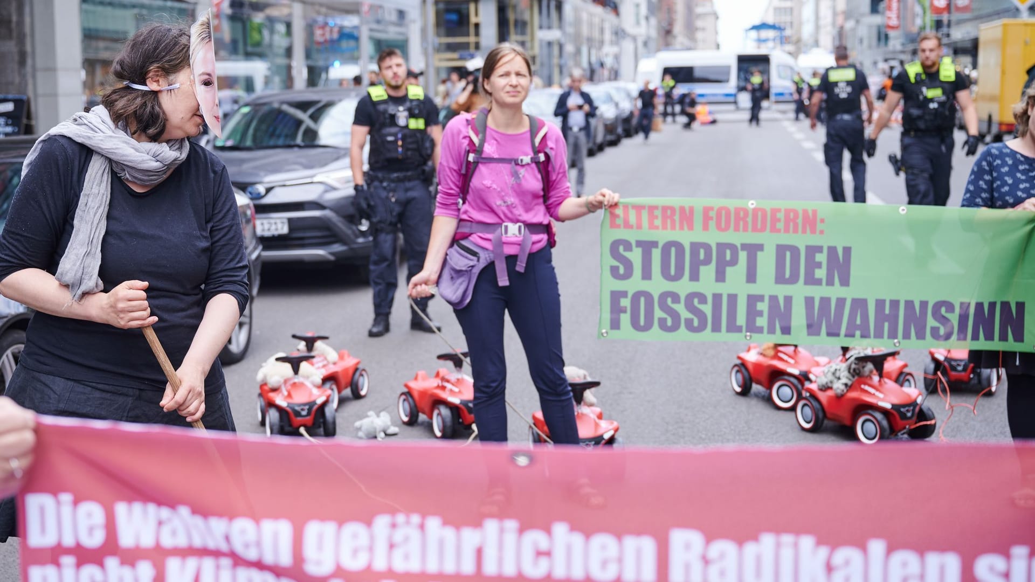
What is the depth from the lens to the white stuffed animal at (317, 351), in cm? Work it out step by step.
Opposite edges: (299, 344), (338, 360)
Actual size across the line of sight ≈ 23.4 cm
Apparent size = √((338 - 299)² + (360 - 344)²) = 42 px
Focal length ≈ 1210 px
Distance = focal length · actual size / apparent size = 1210 · 23.4 / 42 = 674.1 cm
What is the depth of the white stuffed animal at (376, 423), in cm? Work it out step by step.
Opposite edges: (353, 426), (398, 427)
Actual size across the line of sight ≈ 22.3 cm
Apparent size = √((398 - 353)² + (427 - 426)²) = 45 px
Distance = focal length · actual size / apparent size = 1210 · 22.3 / 45 = 599.6 cm
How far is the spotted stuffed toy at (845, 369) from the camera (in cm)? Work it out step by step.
Opposite edges: (818, 388), (871, 349)
Actual size across the line of sight ≈ 31.5 cm
Apparent size = √((871 - 818)² + (388 - 349)²) = 66 px
Distance = focal length · actual size / apparent size = 1210 · 31.5 / 66 = 577.5 cm
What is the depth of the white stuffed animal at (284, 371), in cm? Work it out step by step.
Opposite edges: (255, 378), (321, 373)
Actual size across the line of sight ≈ 33.3 cm
Apparent size = √((321 - 255)² + (378 - 373)²) = 66 px
Distance = focal length · actual size / apparent size = 1210 · 33.3 / 66 = 610.5 cm
